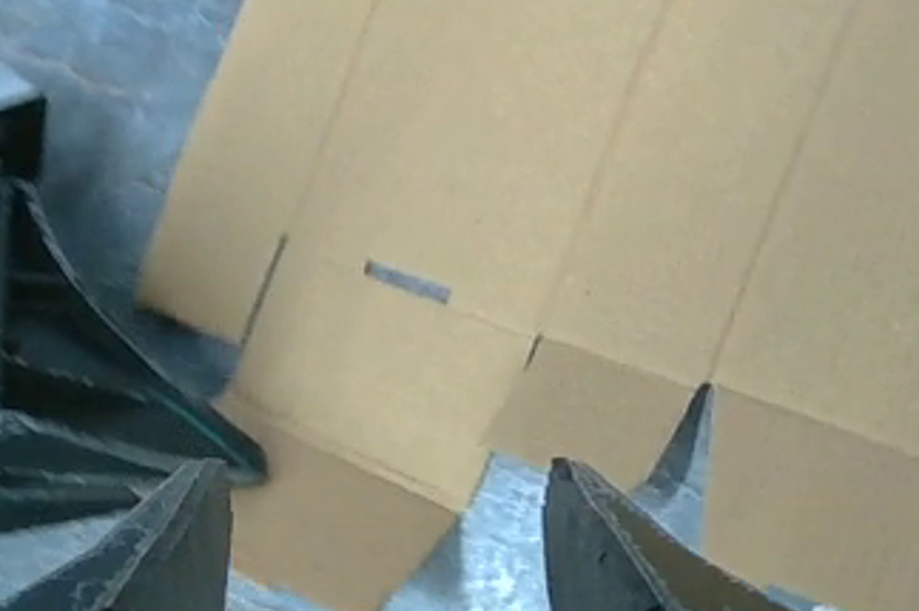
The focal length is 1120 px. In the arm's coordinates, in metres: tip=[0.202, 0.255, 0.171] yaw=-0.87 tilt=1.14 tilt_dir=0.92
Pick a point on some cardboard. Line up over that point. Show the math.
Cardboard: pixel (741, 38)
Spot straight below the gripper: (653, 535)
Gap right in the picture ≈ 0.033 m
Gap up in the picture ≈ 0.132 m
Picture right, in the arm's axes = (cos(yaw), sin(yaw)) = (cos(-0.87), sin(-0.87)) = (0.645, -0.764)
Picture up, in the arm's axes = (-sin(yaw), cos(yaw)) = (0.764, 0.645)
Move = gap right × picture right + gap up × picture up = 0.033 × (0.645, -0.764) + 0.132 × (0.764, 0.645) = (0.122, 0.060) m
Target = tip + move = (0.202, 0.255) + (0.122, 0.060) = (0.324, 0.315) m
Distance to move = √(0.122² + 0.060²) = 0.136 m
Lined up before moving (within 0.02 m)? 0.136 ≥ 0.02, so no
